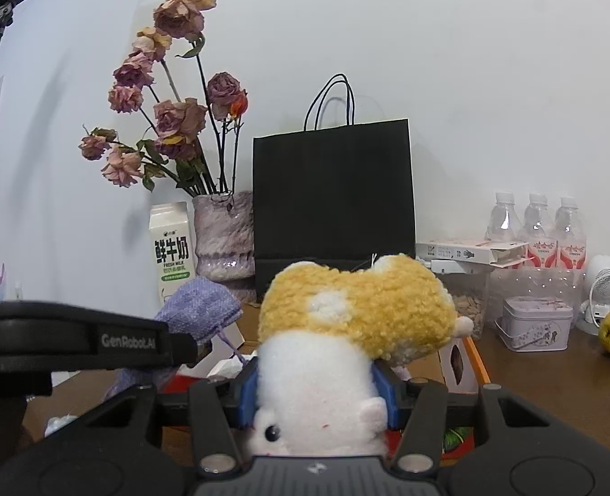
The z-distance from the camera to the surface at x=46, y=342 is 2.7 in.
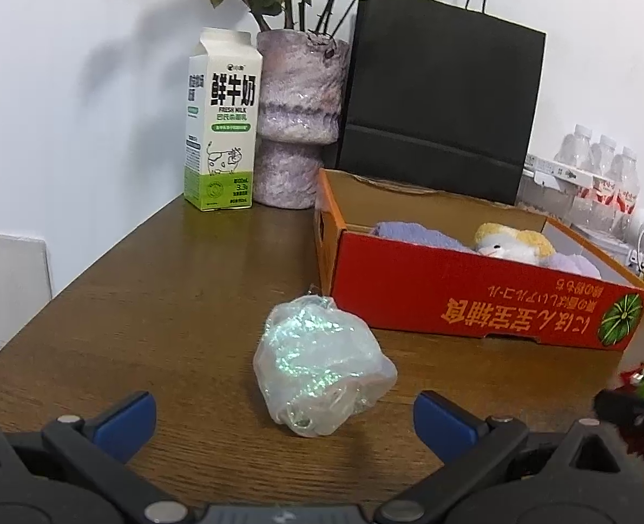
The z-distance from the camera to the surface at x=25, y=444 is 2.8 in.
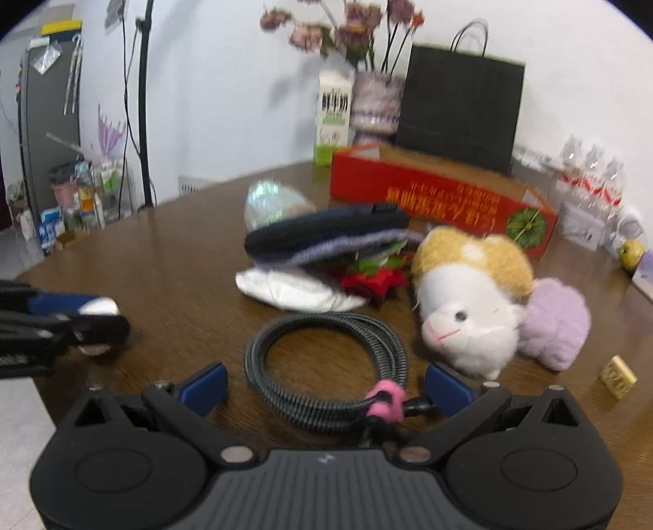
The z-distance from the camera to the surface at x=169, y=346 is 6.9 in.
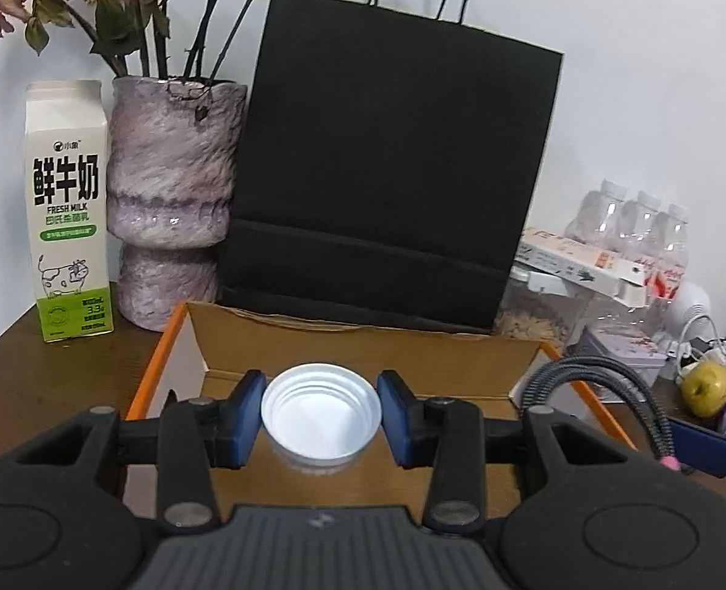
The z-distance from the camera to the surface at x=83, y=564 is 1.7 in.
